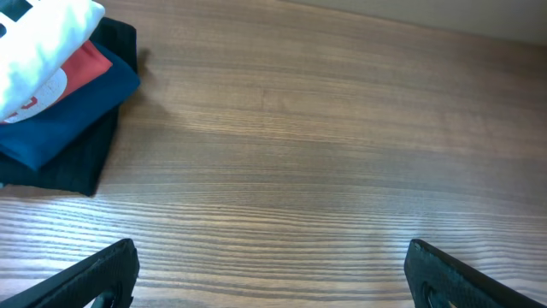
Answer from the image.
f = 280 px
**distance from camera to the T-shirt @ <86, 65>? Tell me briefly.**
12.0 inches from the camera.

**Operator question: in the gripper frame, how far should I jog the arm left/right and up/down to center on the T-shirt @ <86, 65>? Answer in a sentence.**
Shift 8.2 inches left and 1.1 inches up.

